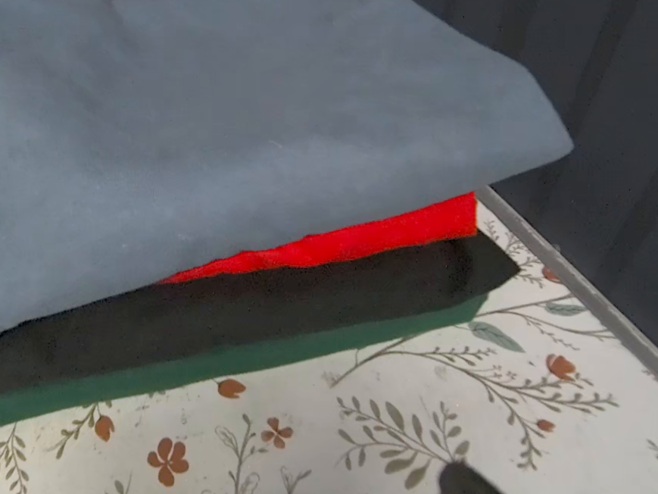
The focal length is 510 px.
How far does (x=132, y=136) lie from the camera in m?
0.186

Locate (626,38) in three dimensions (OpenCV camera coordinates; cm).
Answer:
(14.4, -10.1, 30.3)

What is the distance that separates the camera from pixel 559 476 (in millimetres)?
231

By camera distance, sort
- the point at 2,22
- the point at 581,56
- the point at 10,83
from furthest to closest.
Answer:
the point at 581,56 > the point at 2,22 > the point at 10,83

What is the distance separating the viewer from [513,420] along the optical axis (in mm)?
243

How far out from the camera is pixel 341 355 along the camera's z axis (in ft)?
0.818

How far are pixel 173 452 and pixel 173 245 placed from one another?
8.6cm

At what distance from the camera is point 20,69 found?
0.188 metres

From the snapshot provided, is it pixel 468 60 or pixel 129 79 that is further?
pixel 468 60

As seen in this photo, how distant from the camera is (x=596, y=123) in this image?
13.06 inches

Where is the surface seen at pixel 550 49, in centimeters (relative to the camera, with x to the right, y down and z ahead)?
(12.5, -11.2, 34.3)

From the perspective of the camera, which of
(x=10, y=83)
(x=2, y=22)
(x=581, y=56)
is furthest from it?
(x=581, y=56)

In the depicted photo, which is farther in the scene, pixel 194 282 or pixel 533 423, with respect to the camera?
pixel 533 423

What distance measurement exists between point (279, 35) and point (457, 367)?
17.4 centimetres

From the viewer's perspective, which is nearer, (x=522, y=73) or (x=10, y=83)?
(x=10, y=83)

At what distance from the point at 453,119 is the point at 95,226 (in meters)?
0.142

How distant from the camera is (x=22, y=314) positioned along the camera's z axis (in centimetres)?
16.3

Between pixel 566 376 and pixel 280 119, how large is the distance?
0.162m

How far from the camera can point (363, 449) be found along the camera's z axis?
0.222 metres

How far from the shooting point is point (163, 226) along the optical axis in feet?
0.557

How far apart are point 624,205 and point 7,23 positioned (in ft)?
1.116

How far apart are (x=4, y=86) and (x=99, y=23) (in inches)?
3.27

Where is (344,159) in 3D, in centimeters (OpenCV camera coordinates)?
(0.4, -3.0, 19.3)
